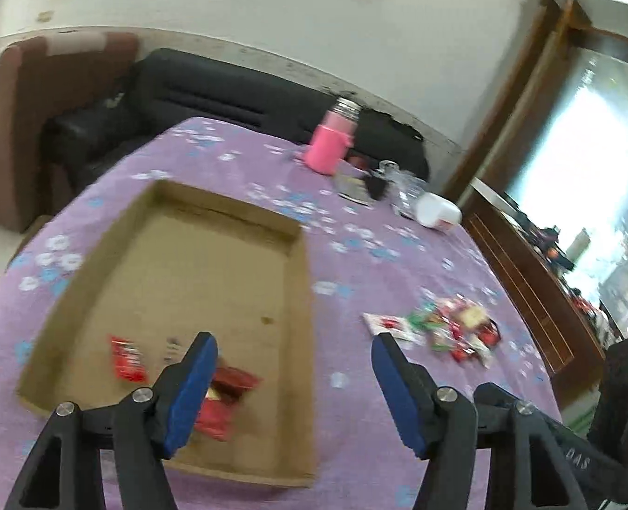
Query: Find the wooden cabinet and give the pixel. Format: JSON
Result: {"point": [531, 284]}
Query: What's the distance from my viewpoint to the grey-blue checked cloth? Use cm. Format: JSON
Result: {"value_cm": null}
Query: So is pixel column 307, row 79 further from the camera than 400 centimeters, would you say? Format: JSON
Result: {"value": false}
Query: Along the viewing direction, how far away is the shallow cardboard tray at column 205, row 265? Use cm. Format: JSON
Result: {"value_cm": 29.2}
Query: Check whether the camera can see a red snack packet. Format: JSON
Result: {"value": true}
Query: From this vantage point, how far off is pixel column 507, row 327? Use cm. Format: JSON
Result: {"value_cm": 50.9}
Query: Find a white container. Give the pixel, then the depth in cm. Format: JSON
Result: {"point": [438, 217], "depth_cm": 65.8}
